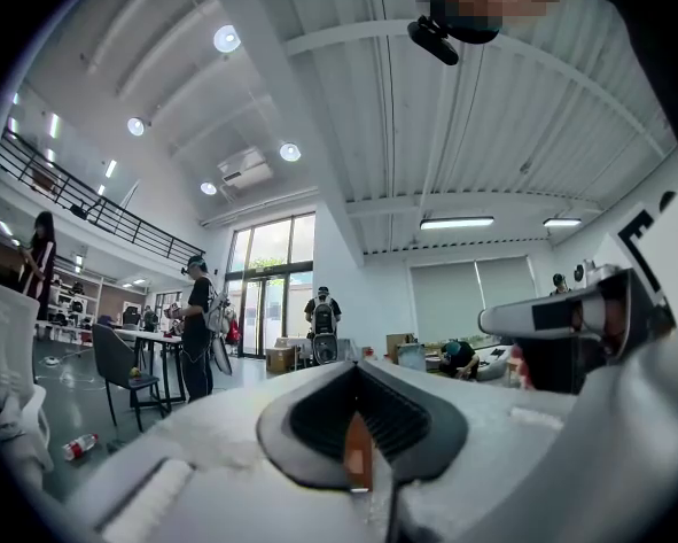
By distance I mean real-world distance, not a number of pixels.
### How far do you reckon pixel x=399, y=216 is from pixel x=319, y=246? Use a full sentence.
The segment joining pixel x=399, y=216 and pixel x=319, y=246 has a length of 2.38 m.

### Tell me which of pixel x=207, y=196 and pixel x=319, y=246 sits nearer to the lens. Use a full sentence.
Looking at pixel x=207, y=196 and pixel x=319, y=246, the camera sits closer to pixel x=319, y=246.

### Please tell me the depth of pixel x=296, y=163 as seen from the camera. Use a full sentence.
The distance between the camera and pixel x=296, y=163 comes out to 4.55 m.

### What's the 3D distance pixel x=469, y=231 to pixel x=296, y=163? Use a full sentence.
Taking depth into account, pixel x=469, y=231 and pixel x=296, y=163 are 4.84 m apart.

